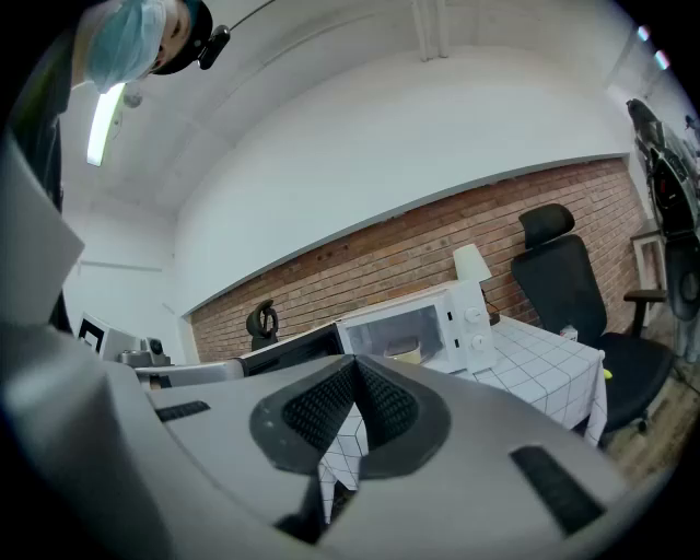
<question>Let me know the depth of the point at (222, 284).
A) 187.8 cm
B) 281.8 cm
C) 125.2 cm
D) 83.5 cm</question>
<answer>C) 125.2 cm</answer>
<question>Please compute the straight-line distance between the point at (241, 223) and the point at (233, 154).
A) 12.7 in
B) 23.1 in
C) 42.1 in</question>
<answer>C) 42.1 in</answer>
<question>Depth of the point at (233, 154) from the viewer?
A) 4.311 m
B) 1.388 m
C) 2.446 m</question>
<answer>B) 1.388 m</answer>
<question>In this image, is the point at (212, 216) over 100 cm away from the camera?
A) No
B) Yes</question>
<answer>B) Yes</answer>
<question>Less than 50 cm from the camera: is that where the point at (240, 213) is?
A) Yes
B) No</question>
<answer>B) No</answer>
